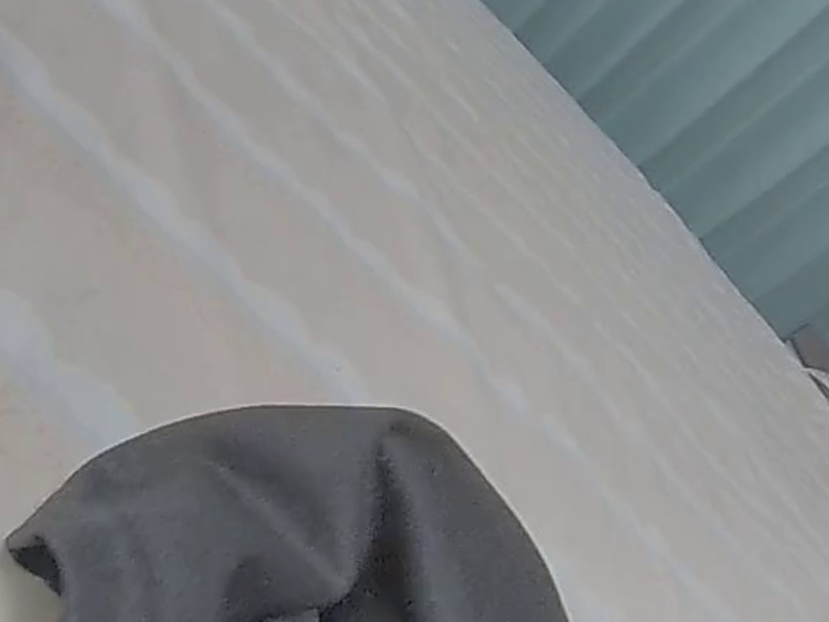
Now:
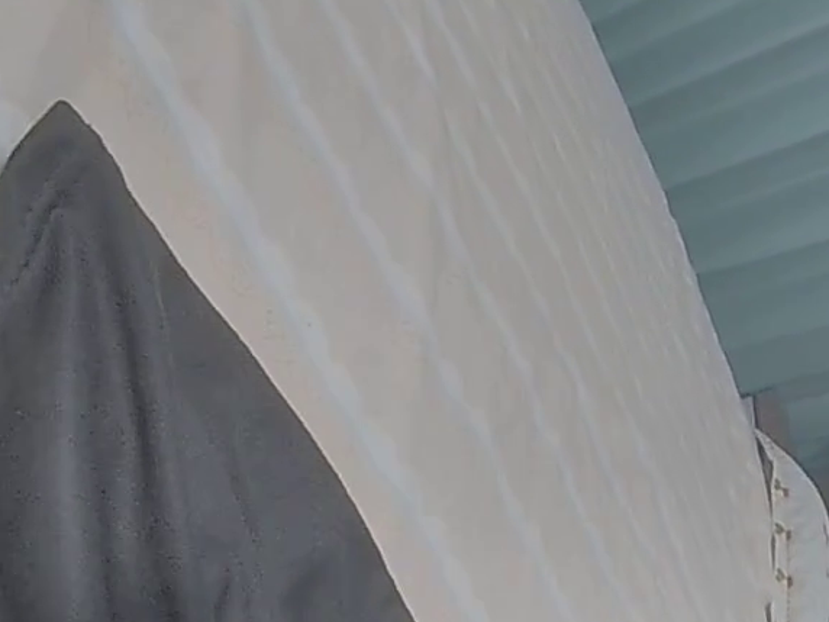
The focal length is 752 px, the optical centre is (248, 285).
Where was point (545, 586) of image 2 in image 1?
[686, 586]
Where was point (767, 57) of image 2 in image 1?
[685, 8]
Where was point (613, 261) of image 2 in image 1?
[619, 240]
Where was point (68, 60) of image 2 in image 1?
out of view
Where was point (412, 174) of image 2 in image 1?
[393, 191]
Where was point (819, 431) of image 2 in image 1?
out of view
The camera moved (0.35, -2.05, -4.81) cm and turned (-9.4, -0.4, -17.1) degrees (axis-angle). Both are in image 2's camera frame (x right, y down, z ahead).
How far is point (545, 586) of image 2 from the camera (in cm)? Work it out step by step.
Match in image 1: (686, 586)
Lens distortion: too large to triangulate
Depth: about 39.4 cm
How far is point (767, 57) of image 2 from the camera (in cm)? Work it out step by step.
Match in image 1: (685, 8)
Lens distortion: too large to triangulate
Depth: about 119.6 cm
